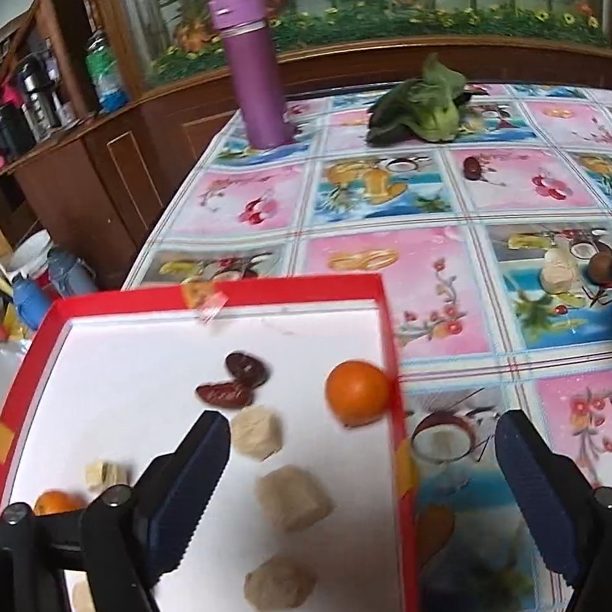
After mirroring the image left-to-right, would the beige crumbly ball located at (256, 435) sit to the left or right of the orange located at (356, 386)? Right
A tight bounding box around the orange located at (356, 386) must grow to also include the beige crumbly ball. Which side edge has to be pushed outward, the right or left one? Left
